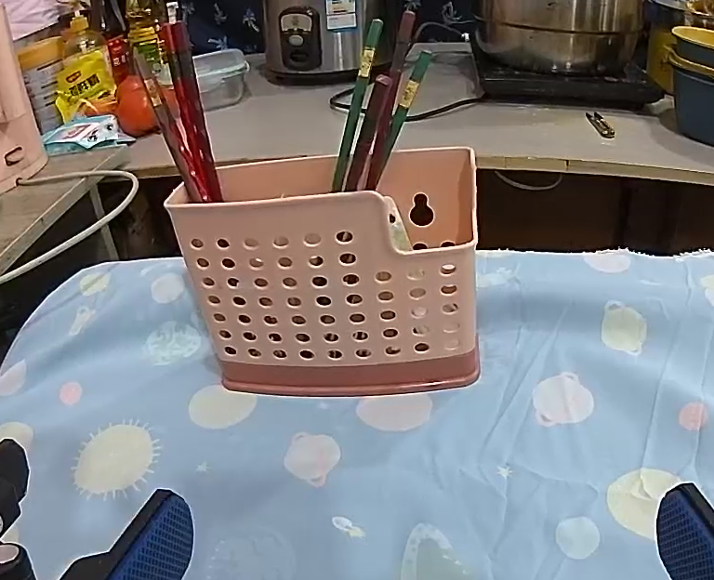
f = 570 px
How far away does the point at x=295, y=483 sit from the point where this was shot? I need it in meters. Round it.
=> I'd say 0.33 m.
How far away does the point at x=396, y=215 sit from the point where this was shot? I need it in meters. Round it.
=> I'd say 0.36 m.
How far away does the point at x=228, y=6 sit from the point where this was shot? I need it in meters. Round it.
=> I'd say 1.19 m.
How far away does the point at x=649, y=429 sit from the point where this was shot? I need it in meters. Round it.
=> I'd say 0.32 m.
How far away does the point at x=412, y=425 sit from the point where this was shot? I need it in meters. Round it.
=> I'd say 0.36 m.
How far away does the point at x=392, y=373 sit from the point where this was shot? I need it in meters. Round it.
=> I'd say 0.38 m.
